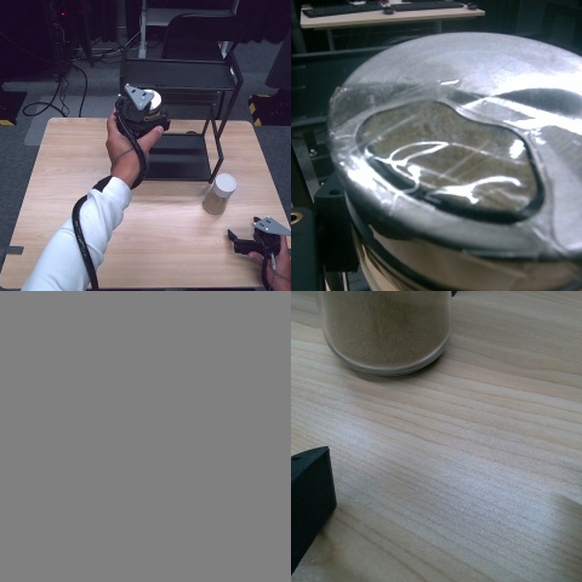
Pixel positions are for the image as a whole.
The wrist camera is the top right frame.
### Depth comparison between the point at (400, 21) and the point at (357, 31): which is farther?
Looks like the point at (357, 31).

### Which of the two, the point at (317, 13) or the point at (405, 33), is further from the camera?
The point at (405, 33), it's more distant.

### The point at (294, 38) or the point at (394, 21): which one is farther away from the camera?
That's the point at (294, 38).

